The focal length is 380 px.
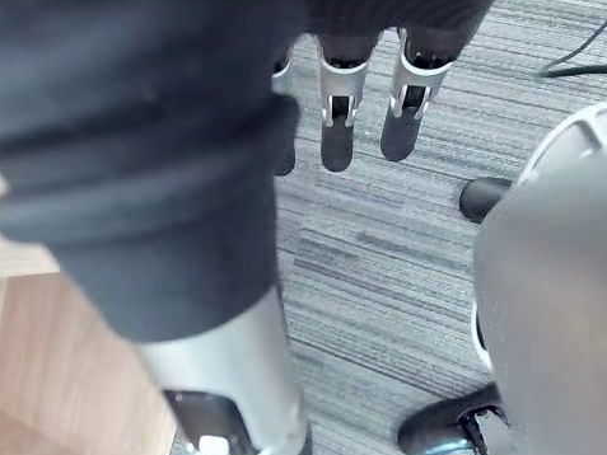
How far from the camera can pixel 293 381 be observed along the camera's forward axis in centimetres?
6.9

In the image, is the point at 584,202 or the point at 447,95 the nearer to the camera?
the point at 584,202

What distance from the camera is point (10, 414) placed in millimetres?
632

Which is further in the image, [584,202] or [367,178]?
[367,178]

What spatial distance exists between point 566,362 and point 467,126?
1.523 feet

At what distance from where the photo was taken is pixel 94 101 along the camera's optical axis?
1.61 inches

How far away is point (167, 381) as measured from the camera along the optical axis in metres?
0.058

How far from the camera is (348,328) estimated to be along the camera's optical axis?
0.589 m

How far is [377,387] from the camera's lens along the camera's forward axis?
0.576m

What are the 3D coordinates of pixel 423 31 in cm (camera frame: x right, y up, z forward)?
(3.2, 5.3, 10.9)

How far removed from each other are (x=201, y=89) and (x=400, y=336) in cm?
57.4

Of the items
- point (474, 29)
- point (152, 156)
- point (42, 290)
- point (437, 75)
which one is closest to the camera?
point (152, 156)

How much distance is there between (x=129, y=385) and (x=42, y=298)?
216 mm

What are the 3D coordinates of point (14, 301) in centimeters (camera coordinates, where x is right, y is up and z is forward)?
(-50.6, -13.0, 65.1)

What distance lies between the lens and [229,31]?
0.047 m

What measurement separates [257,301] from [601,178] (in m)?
0.180

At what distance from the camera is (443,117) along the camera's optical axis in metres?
0.560

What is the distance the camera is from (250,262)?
0.058 meters

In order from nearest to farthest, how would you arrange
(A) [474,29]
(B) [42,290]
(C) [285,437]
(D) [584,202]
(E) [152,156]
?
(E) [152,156] → (C) [285,437] → (A) [474,29] → (D) [584,202] → (B) [42,290]

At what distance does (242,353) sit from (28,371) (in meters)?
0.781

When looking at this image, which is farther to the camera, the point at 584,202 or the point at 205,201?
the point at 584,202

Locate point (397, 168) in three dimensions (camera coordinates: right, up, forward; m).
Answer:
(0.136, 0.086, 0.575)

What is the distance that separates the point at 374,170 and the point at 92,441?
0.634 meters
